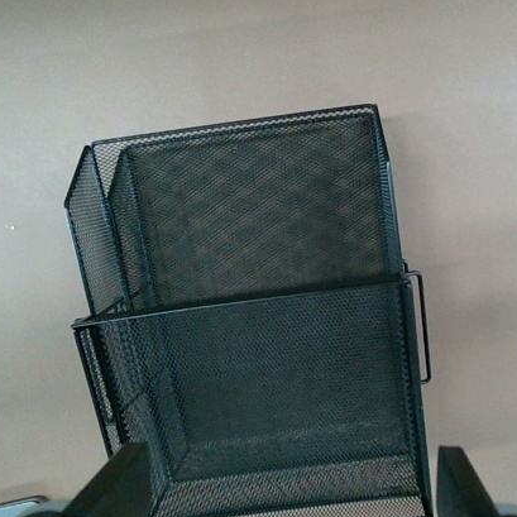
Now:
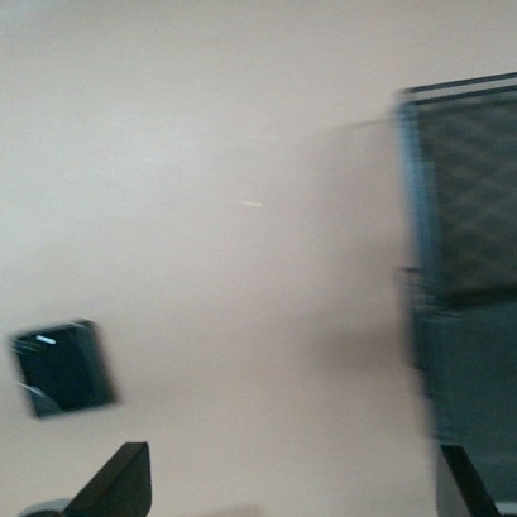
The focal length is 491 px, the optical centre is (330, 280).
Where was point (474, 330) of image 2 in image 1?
[206, 334]
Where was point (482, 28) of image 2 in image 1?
[191, 84]
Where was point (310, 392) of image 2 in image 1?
[76, 386]
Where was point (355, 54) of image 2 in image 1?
[87, 105]
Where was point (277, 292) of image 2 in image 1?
[40, 303]
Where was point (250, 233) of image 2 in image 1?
[13, 253]
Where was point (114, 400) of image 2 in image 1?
out of view
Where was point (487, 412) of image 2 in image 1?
[224, 403]
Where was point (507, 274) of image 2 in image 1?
[230, 288]
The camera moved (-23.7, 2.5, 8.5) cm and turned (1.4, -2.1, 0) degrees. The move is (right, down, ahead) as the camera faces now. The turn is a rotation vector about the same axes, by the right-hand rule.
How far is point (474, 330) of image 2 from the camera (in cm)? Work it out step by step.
Match in image 1: (206, 334)
Lens distortion: small
Corrected for the turn = (206, 334) rotated by (-1.4, 2.1, 0) degrees = (225, 346)
Shift in x = 225 - 474 = -249 px
Pixels from centre = 225 - 330 = -105 px
Depth = (focal length · move right - pixels from centre · move ahead) / shift = (491 · (-23.7) - (-105) · 8.5) / (-249) = (-11636.7 - (-892.5)) / (-249) = -10744.2 / (-249) = 43.1 cm
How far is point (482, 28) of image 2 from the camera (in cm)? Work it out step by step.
Match in image 1: (191, 84)
Lens distortion: small
Corrected for the turn = (191, 84) rotated by (-1.4, 2.1, 0) degrees = (211, 100)
Shift in x = 211 - 482 = -271 px
Pixels from centre = 211 - 330 = -119 px
Depth = (focal length · move right - pixels from centre · move ahead) / shift = (491 · (-23.7) - (-119) · 8.5) / (-271) = (-11636.7 - (-1011.5)) / (-271) = -10625.2 / (-271) = 39.2 cm
